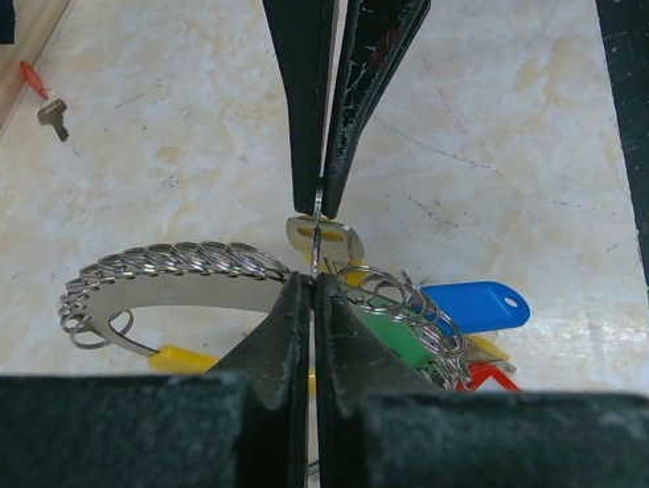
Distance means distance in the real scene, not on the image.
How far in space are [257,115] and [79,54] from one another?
0.21 metres

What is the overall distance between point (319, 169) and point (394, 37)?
4.3 centimetres

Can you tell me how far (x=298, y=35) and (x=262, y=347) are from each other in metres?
0.07

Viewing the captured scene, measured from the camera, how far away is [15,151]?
0.40m

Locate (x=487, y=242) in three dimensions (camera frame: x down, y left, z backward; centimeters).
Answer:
(-0.1, -8.1, -26.0)

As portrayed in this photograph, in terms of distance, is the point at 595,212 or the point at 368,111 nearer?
the point at 368,111

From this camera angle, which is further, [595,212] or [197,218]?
[197,218]

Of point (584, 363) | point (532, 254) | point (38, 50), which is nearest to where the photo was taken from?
point (584, 363)

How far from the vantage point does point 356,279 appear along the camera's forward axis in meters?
0.16

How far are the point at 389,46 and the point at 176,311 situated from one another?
213 millimetres

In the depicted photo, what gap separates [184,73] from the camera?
390 mm

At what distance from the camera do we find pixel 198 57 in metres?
0.40

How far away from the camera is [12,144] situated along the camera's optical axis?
0.40 metres

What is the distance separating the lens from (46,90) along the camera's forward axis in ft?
1.40

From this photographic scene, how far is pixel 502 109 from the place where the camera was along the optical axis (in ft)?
0.97

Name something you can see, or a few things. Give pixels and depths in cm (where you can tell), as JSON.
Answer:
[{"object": "red-capped key", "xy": [52, 111], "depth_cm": 40.8}, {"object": "keyring", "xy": [180, 263]}, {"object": "tabletop", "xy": [504, 89], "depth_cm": 30.4}]

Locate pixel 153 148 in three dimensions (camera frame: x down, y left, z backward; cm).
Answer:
(-6.7, 12.0, -35.7)

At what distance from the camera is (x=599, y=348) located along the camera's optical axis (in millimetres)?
224
